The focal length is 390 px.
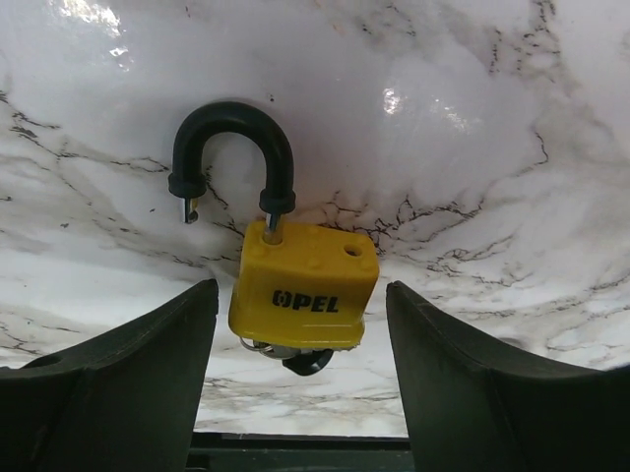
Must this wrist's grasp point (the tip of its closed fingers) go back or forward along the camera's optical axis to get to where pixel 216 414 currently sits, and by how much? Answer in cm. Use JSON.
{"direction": "forward", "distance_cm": 9.4}

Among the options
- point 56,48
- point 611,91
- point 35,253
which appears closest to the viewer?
point 56,48

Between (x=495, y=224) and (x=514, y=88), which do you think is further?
(x=495, y=224)

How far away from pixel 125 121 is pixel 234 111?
0.031 m

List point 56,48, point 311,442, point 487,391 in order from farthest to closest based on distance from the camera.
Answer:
point 311,442 → point 56,48 → point 487,391

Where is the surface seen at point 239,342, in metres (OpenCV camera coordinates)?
(-0.038, 0.050, 0.187)

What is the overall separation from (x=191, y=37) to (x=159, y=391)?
86 millimetres

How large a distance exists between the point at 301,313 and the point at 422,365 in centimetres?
4.2

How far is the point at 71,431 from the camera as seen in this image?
6.1 centimetres

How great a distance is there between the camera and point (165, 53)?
9.2 cm

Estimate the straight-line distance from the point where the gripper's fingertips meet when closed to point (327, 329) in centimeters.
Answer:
2.3

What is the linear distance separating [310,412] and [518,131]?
0.214m

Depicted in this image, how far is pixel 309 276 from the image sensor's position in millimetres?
118

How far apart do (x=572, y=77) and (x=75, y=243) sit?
164 mm

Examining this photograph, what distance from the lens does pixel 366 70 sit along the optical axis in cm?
10.0

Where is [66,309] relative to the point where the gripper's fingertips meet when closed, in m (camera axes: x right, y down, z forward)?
(-0.096, 0.009, 0.006)

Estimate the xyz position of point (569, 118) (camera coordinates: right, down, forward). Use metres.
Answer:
(0.077, -0.037, 0.117)

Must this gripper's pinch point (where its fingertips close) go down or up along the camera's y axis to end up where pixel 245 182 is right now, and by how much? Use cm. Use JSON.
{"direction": "up", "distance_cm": 3.7}

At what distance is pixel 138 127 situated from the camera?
0.105 meters

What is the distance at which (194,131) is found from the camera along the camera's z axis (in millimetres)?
101

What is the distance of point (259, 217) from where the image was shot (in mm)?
132

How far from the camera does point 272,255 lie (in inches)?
4.65

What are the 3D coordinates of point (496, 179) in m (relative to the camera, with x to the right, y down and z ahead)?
(0.061, -0.021, 0.131)

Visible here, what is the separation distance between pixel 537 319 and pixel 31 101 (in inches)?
9.02

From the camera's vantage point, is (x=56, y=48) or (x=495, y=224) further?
(x=495, y=224)

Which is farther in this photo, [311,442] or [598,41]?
[311,442]

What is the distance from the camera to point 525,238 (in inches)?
6.08
